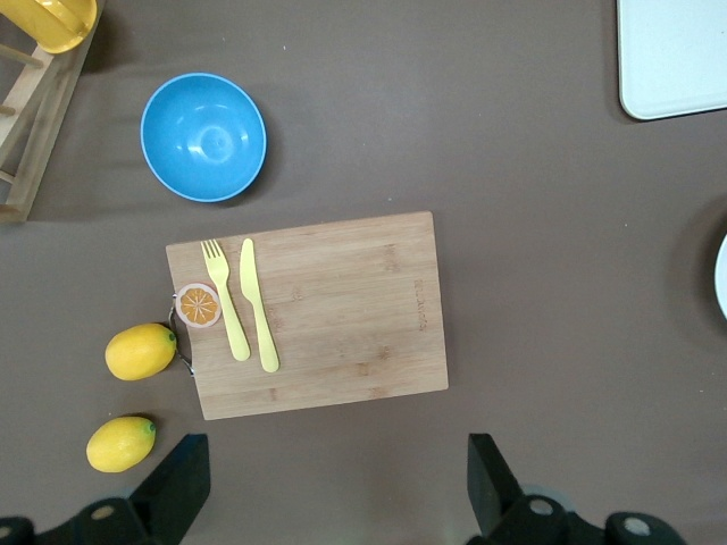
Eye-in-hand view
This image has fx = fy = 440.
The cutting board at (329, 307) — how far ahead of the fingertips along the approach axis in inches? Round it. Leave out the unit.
16
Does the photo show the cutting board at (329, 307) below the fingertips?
no
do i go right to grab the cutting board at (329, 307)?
no
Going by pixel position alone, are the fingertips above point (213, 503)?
yes
